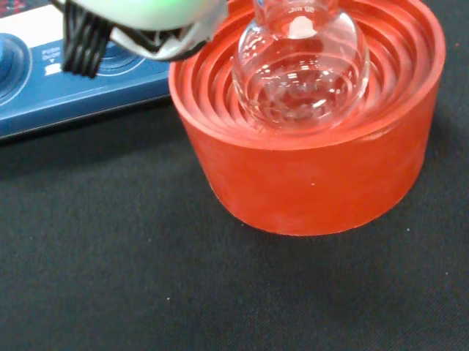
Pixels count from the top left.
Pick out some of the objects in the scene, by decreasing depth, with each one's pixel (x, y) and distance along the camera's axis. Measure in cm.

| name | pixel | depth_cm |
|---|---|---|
| clear glass flask | [300, 66] | 15.5 |
| red flask stand | [341, 178] | 14.1 |

